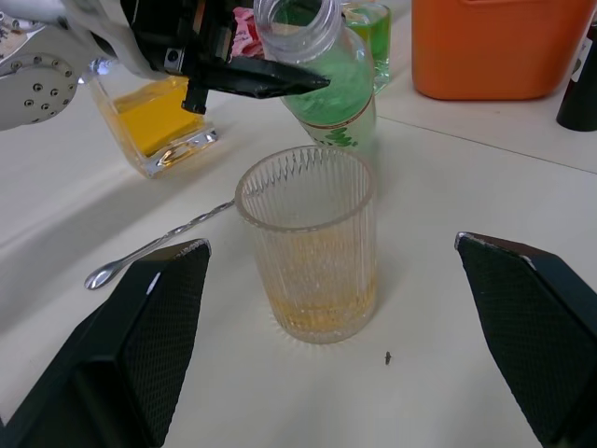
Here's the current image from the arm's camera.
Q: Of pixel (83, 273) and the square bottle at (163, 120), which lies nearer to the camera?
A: pixel (83, 273)
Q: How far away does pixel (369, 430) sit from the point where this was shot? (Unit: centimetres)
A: about 17.5cm
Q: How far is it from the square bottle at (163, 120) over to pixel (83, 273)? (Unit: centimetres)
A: about 16.0cm
